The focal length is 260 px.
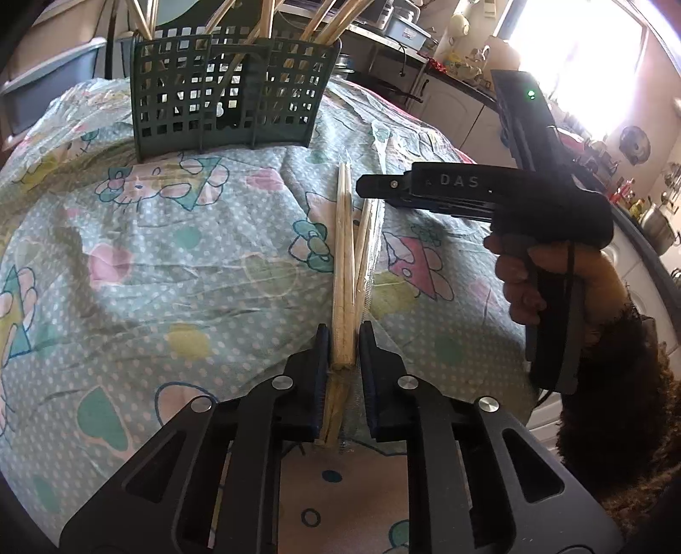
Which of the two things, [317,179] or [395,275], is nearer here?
[395,275]

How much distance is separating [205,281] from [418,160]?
11.97 inches

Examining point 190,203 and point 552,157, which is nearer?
point 552,157

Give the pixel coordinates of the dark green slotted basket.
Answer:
[230, 102]

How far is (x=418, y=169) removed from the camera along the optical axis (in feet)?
0.432

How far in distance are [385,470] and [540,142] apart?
180 millimetres

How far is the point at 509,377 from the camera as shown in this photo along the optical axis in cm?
13.7

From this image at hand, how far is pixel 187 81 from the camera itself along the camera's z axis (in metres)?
0.134

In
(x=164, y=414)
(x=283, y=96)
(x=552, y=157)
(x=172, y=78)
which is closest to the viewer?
(x=164, y=414)

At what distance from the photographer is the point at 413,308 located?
0.492 ft

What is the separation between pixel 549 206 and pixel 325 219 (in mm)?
137

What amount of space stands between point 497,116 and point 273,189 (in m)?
1.524

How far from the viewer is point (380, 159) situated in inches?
10.50

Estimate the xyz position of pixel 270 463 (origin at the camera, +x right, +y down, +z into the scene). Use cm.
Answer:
(-1.6, 4.4, 4.7)

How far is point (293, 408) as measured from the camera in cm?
6.8

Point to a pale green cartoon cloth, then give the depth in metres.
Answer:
(179,264), 0.120 metres

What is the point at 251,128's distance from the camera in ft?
0.659

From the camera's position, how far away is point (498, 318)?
6.60 inches

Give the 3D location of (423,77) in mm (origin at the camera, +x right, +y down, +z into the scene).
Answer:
(507, -1170, 1205)
